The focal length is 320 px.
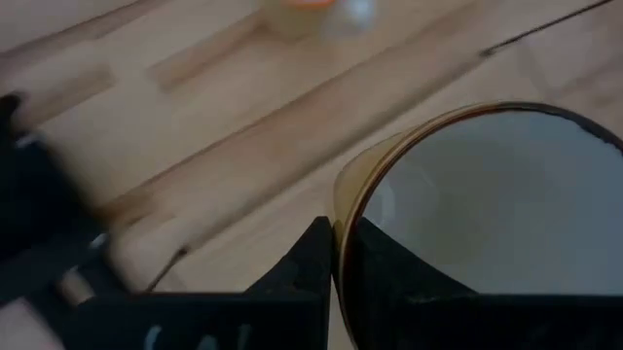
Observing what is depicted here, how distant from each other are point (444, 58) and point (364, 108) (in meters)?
0.11

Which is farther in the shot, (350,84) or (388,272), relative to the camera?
(350,84)

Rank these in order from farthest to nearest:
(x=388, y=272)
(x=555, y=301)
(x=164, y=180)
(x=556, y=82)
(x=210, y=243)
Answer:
(x=556, y=82) → (x=164, y=180) → (x=210, y=243) → (x=388, y=272) → (x=555, y=301)

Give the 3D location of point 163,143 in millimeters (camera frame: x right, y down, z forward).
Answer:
(-151, -35, 314)

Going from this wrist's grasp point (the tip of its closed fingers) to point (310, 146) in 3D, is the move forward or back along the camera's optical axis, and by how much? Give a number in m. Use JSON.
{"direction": "forward", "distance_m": 0.227}

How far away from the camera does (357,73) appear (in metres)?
0.33

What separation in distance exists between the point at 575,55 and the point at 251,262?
1.438 ft

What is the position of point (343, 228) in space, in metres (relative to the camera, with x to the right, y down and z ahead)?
(0.008, 0.015, 0.091)

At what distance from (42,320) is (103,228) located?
0.11m

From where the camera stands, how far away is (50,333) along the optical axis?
0.994ft

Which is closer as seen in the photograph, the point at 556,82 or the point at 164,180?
the point at 164,180

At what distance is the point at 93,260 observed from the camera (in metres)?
0.30

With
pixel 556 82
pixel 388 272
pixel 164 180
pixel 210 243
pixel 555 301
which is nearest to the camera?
pixel 555 301

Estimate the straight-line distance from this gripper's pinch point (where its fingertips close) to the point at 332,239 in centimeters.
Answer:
1.5

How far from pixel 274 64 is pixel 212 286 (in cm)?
22.6

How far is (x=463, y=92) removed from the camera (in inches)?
12.13

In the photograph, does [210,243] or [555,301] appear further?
[210,243]

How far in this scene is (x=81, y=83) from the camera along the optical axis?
0.30 m

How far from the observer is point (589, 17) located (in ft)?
1.20

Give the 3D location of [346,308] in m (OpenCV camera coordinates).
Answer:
(0.009, 0.037, 0.089)

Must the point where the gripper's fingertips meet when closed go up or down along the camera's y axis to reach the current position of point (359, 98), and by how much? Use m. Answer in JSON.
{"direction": "up", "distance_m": 0.104}

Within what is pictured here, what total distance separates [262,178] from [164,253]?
129mm

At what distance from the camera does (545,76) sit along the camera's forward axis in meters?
0.37

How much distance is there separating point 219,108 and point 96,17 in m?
0.14

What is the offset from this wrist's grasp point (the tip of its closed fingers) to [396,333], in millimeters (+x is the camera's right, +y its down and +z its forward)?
(6, 11, -49)

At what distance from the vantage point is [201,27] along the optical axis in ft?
1.00

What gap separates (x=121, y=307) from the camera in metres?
0.03
